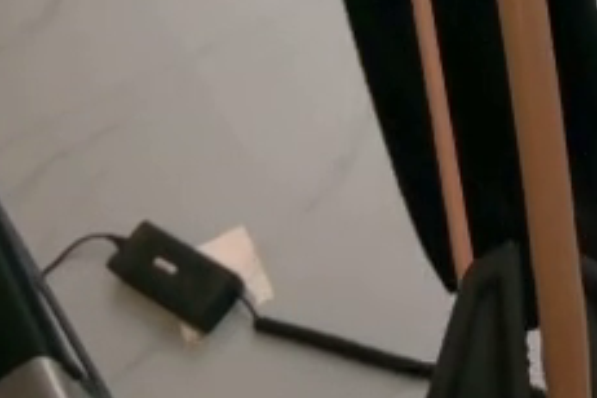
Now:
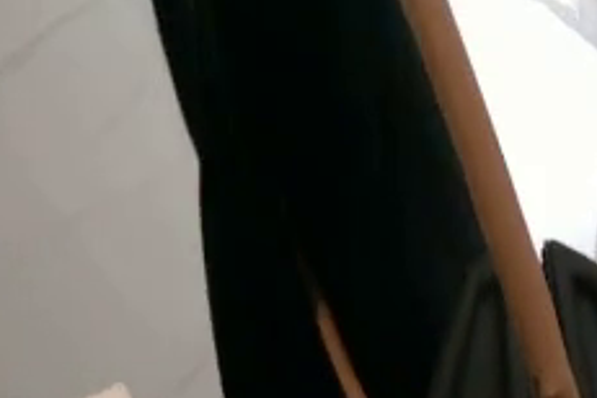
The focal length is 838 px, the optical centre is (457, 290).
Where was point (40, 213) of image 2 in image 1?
[174, 42]
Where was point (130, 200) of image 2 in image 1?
[258, 32]
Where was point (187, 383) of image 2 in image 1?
[309, 210]
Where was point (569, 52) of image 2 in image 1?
out of view
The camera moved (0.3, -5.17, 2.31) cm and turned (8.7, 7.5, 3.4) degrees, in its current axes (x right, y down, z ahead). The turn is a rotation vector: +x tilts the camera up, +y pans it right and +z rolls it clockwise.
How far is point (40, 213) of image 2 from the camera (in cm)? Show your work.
Match in image 1: (174, 42)
Lens distortion: small
Corrected for the turn = (174, 42) rotated by (-8.7, -7.5, -3.4) degrees = (46, 186)
Parallax in y = 186 - 213 = -27 px
Pixels from centre = 186 - 290 = -104 px
Depth = (focal length · move down - pixels from centre · move ahead) / parallax = (838 · (-5.17) - (-104) · 2.31) / (-27) = (-4332.46 - (-240.24)) / (-27) = -4092.22 / (-27) = 151.6 cm
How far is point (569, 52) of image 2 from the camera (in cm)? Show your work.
Match in image 1: out of view, so can't triangulate
Depth ≈ 170.5 cm
